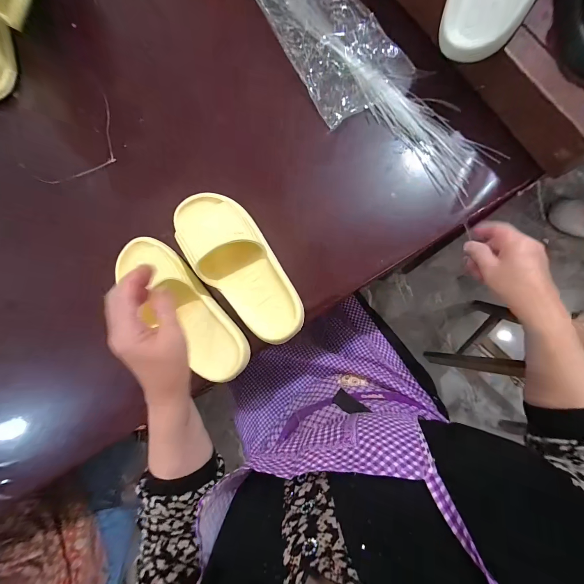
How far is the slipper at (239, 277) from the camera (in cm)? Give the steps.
Opposite edges: (190, 196), (287, 341)
Physical span across the view ≈ 23.9 cm
Span in the image = √((287 - 190)² + (341 - 196)²) = 174 px
Focal length ≈ 280 px
Distance = focal length · physical span / span in the image = 280 · 23.9 / 174 = 38.5 cm
